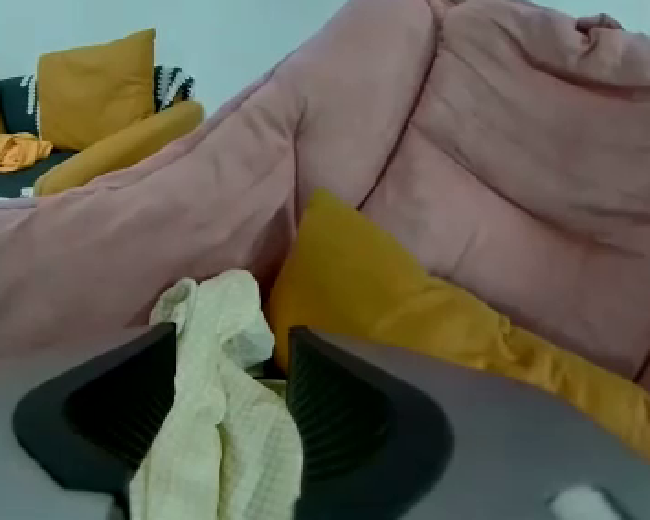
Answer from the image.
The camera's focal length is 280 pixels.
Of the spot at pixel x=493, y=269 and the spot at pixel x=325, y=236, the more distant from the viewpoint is the spot at pixel x=493, y=269.
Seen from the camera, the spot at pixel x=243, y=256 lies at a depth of 0.280 m.
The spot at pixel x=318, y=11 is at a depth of 0.608 m.
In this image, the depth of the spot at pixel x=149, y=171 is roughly 0.229 m.
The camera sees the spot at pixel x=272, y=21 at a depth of 0.614 m.
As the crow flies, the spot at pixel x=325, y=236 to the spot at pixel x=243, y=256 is 0.097 m.
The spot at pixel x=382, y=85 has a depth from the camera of 0.292 m.
